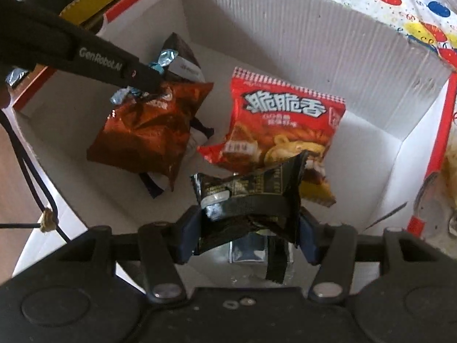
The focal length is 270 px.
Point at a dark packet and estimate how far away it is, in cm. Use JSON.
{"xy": [239, 205], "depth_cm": 12.4}
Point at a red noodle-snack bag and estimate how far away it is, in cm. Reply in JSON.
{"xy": [277, 119], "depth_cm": 18.6}
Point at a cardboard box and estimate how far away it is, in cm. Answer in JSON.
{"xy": [302, 38], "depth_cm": 22.2}
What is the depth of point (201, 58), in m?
0.30
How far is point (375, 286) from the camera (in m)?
0.05
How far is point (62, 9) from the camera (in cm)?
108.4
